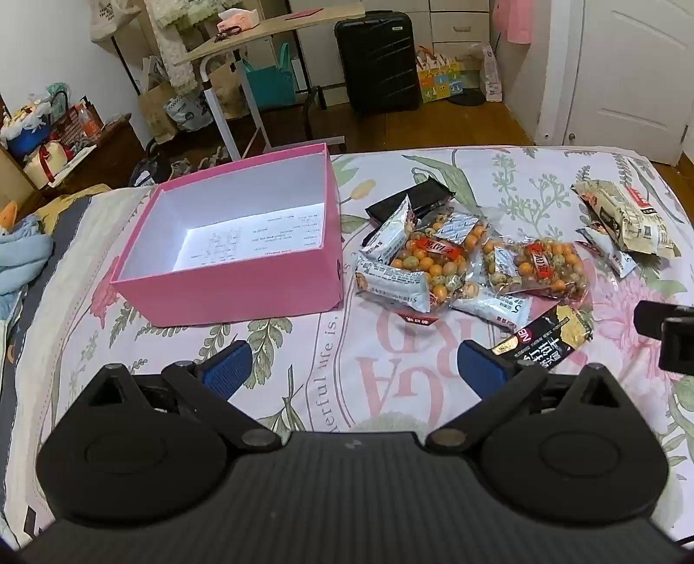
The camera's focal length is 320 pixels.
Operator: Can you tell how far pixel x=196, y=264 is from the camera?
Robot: 0.48 m.
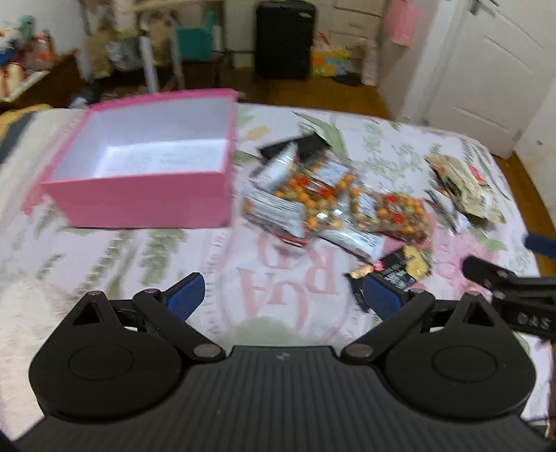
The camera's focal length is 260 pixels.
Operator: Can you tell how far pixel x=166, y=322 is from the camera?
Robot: 0.07 m.
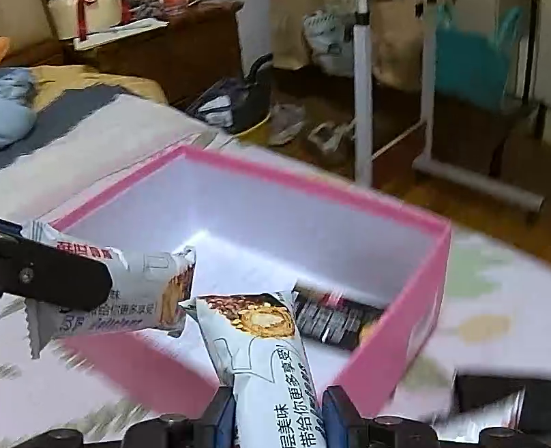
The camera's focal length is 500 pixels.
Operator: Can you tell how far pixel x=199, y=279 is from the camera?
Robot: 0.51 m.
